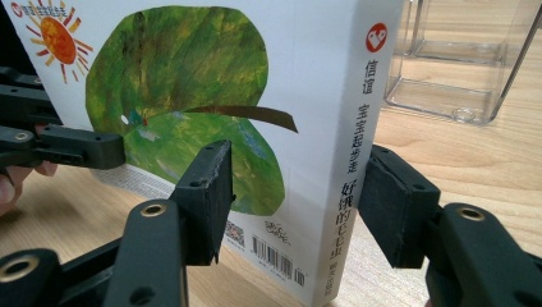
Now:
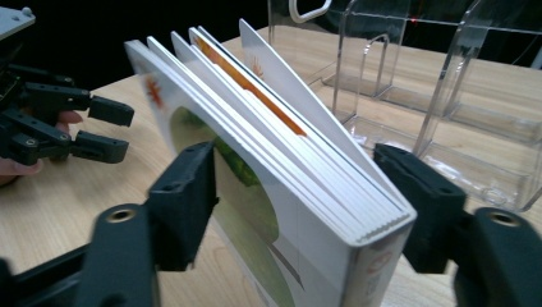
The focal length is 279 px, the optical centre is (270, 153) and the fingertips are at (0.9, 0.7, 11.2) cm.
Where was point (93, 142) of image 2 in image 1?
[67, 140]
